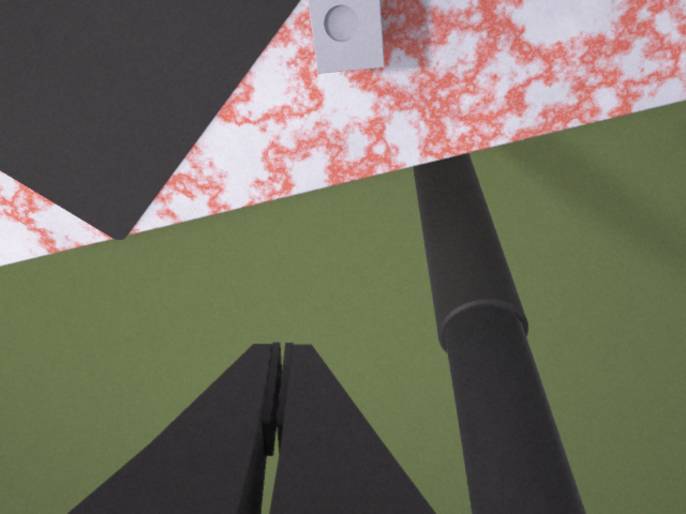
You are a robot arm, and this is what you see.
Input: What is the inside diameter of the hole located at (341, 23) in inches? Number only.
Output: 0.9
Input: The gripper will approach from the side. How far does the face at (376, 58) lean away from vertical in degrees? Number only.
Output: 90
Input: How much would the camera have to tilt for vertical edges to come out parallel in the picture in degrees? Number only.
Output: 54
